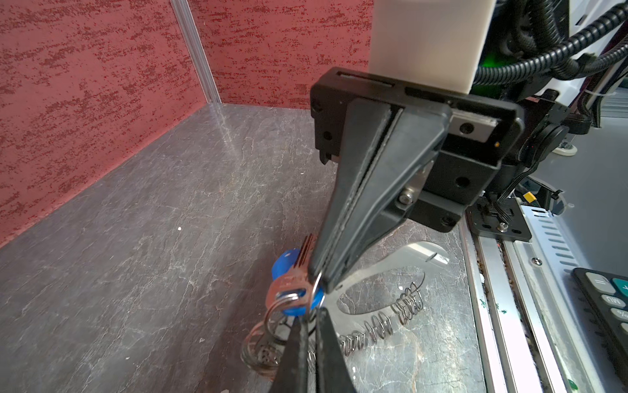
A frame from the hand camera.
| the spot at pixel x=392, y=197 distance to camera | 3.6in |
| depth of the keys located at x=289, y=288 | 3.5in |
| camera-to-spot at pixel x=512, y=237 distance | 11.8in |
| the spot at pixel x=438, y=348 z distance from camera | 8.9in |
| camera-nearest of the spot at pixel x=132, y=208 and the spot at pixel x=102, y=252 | The spot at pixel x=102, y=252 |
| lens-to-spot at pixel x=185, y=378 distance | 8.8in |
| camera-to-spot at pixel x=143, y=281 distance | 12.0in |
